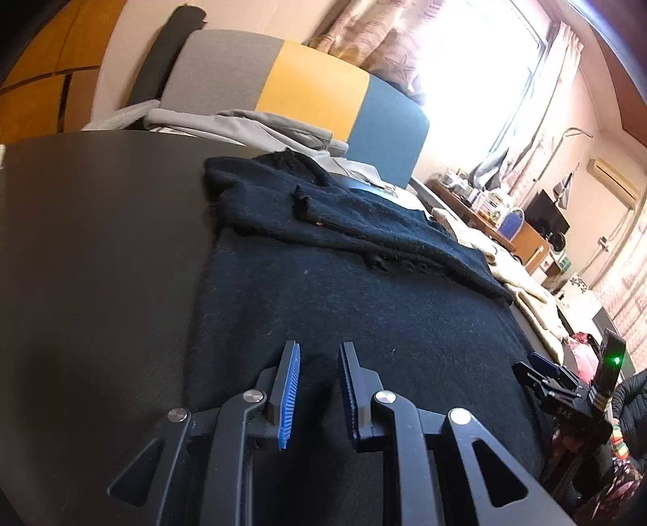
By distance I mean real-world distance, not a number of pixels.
Can you estimate how far pixel (190, 309) is from pixel (396, 153)? Roughly is fine.
109 centimeters
Which is farther away in this picture, the sweater located at (364, 308) or pixel (393, 427)?
The sweater located at (364, 308)
Nearer to camera: pixel (266, 183), or pixel (497, 257)?
Pixel (266, 183)
Determine whether pixel (396, 153) or pixel (275, 395) is closer to the camera.
Pixel (275, 395)
How much deeper does pixel (190, 309) sit in the image than pixel (386, 399)? Roughly is fine.
5 centimeters
Give the 3D distance separating the sweater located at (364, 308) and pixel (386, 399). Roughly is fine.
10 centimeters
I need the actual distance from pixel (275, 395) to pixel (266, 183), not the on-screen one. Roughly is fine.
22 centimeters
How far do you reckon pixel (497, 257) is from pixel (393, 427)? Roughly is fine.
61 centimeters
